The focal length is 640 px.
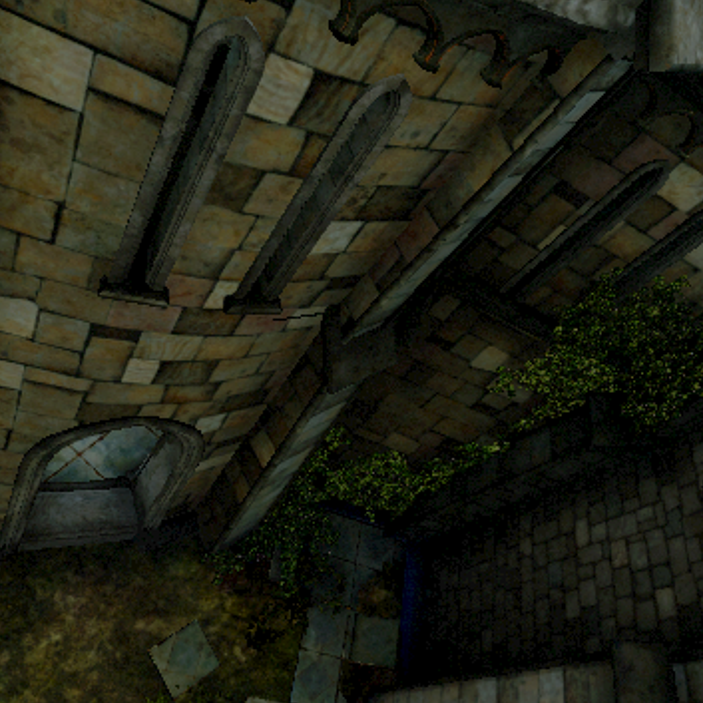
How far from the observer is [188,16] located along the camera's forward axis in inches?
134

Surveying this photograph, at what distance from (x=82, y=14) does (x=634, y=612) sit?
8421mm

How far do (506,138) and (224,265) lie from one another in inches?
96.3

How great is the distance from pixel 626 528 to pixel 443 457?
3.39 meters

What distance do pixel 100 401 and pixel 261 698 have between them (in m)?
5.98

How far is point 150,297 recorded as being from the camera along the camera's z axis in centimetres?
530

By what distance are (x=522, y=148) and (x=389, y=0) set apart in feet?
5.71

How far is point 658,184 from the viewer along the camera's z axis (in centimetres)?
646

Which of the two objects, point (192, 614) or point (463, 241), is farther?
point (192, 614)

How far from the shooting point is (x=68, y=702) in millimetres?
9154

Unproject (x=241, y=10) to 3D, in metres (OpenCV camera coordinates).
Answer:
(-0.56, -1.78, 3.38)

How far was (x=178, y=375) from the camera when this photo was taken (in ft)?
21.8

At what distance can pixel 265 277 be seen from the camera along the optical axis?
18.8ft

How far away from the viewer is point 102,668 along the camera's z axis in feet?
31.3

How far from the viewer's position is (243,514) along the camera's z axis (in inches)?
383

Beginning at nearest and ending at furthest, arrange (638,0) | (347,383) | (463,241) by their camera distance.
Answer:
1. (638,0)
2. (463,241)
3. (347,383)

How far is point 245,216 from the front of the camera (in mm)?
4767

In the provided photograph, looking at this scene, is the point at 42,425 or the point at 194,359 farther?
the point at 42,425

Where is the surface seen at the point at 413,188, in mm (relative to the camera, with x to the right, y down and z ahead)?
(520, -1331, 5155)

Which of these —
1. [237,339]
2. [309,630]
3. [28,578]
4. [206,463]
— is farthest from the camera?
[309,630]

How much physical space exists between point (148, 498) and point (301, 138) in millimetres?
7179

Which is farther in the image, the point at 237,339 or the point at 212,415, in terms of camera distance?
the point at 212,415

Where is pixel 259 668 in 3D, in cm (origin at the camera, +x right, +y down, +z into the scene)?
(-140, 499, 1025)
